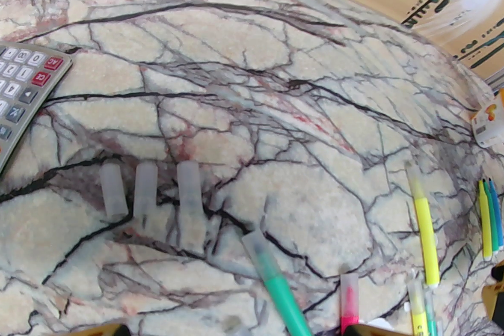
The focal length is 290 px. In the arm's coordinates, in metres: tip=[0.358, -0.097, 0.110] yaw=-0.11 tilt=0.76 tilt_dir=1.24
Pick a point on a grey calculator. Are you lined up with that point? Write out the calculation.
Grey calculator: at (14, 97)
Where the gripper would land if it went straight down: (193, 304)
Gap right in the picture ≈ -0.161 m
Gap up in the picture ≈ 0.146 m
Picture right, in the arm's axes = (cos(yaw), sin(yaw)) = (cos(-0.11), sin(-0.11)) = (0.994, -0.110)
Picture up, in the arm's axes = (-sin(yaw), cos(yaw)) = (0.110, 0.994)
Move = gap right · picture right + gap up · picture up = -0.161 · (0.994, -0.110) + 0.146 · (0.110, 0.994) = (-0.144, 0.163) m
New position = tip + move = (0.358, -0.097) + (-0.144, 0.163) = (0.214, 0.066) m
Length of the move = √((-0.144)² + 0.163²) = 0.217 m
Lined up (within 0.02 m)? 0.217 ≥ 0.02, so no
